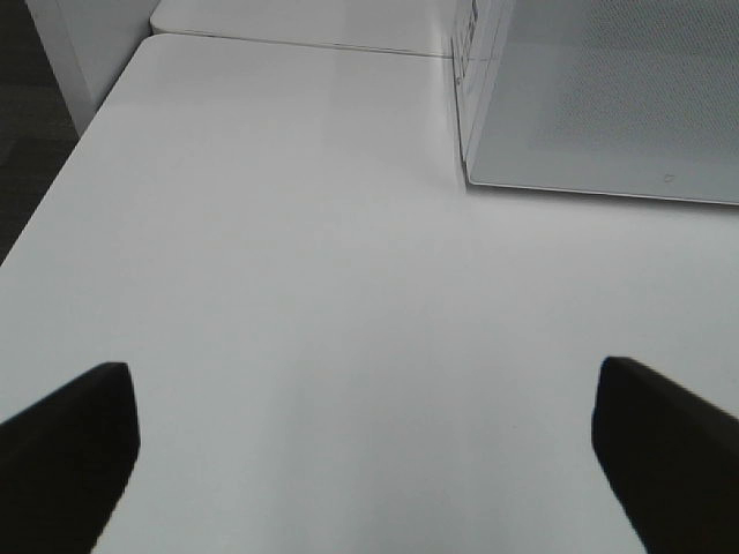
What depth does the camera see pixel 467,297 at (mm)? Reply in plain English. That's 468 mm.
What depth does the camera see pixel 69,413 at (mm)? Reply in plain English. That's 95 mm.
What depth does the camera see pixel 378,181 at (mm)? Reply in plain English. That's 560 mm.
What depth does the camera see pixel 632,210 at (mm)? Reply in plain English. That's 546 mm.
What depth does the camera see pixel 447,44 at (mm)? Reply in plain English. That's 767 mm.
